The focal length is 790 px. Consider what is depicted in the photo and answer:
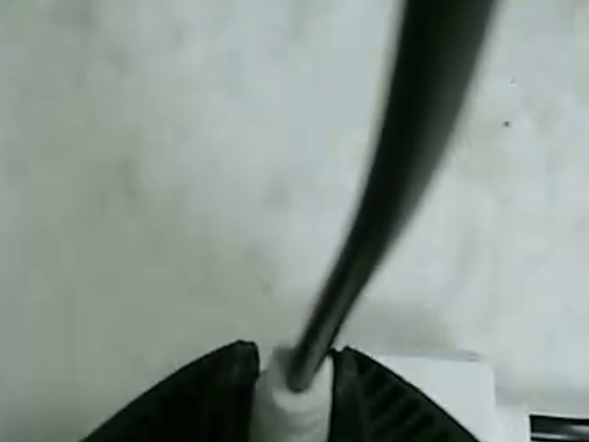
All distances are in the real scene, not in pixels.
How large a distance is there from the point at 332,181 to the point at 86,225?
5.2 centimetres

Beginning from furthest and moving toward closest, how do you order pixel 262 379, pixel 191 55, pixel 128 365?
pixel 191 55
pixel 128 365
pixel 262 379

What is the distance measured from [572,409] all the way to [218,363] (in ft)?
0.251

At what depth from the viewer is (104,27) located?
0.180 m

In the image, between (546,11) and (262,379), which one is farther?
(546,11)

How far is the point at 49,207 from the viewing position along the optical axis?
0.168 metres

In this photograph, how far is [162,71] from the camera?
17.8 centimetres

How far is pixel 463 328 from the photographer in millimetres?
162

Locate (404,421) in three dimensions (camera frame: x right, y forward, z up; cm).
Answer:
(1.6, 11.2, -2.9)

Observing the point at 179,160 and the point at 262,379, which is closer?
the point at 262,379

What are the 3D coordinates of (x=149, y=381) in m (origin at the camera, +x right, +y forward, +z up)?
(-0.029, 0.158, -0.032)

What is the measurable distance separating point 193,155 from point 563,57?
0.087 meters

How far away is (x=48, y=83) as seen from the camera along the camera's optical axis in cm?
17.6

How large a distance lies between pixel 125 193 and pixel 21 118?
0.091 ft

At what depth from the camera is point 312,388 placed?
0.123m

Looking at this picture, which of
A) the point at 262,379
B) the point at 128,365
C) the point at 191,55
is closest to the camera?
the point at 262,379

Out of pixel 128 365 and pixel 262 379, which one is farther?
pixel 128 365

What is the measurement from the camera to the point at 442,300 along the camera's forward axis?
0.537 ft

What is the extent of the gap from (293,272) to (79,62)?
0.066 metres

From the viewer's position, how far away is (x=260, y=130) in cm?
17.4

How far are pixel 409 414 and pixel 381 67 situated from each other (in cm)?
9.1

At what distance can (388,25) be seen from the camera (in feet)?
0.599

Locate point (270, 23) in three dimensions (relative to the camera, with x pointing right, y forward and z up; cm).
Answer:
(-0.5, 18.2, 4.4)
